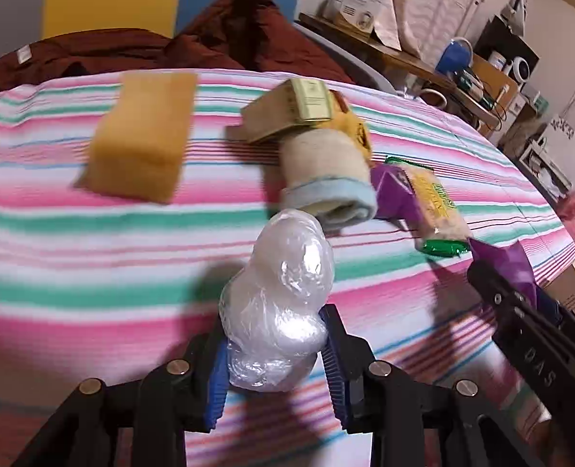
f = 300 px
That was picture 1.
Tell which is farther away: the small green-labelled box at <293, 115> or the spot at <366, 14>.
the spot at <366, 14>

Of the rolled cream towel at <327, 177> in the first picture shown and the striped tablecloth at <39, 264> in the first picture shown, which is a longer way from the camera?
the rolled cream towel

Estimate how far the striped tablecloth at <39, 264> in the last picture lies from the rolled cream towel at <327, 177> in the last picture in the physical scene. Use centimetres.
16.0 cm

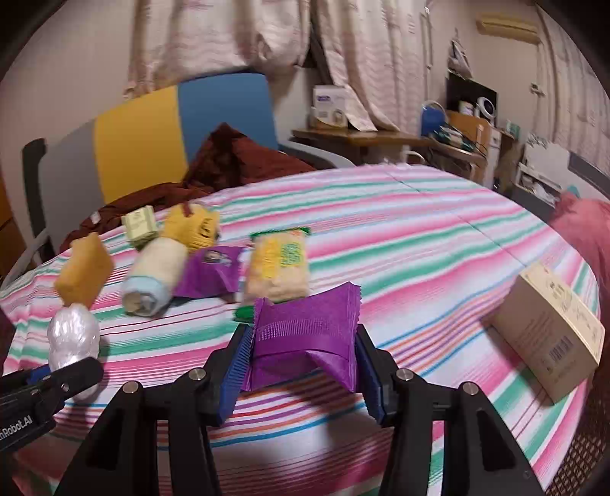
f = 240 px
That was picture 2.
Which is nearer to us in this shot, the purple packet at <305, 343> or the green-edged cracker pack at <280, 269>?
the purple packet

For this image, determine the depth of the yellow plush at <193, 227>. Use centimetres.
21.1 cm

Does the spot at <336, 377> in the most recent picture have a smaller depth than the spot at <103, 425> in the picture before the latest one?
no

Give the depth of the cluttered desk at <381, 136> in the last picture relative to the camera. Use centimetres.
84.4 cm

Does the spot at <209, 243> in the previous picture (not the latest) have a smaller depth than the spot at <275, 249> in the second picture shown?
yes

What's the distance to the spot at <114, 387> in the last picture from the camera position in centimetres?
10.9 cm

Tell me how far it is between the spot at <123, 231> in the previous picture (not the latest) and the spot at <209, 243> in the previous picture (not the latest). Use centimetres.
4.7 cm

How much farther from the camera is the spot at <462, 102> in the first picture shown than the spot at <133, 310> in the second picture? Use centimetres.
116.6 cm

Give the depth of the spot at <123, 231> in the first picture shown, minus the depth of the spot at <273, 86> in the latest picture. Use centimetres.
-81.4 cm

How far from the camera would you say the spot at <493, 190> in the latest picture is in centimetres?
152.5 cm

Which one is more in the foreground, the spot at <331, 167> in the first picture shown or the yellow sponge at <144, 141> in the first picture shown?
the yellow sponge at <144, 141> in the first picture shown

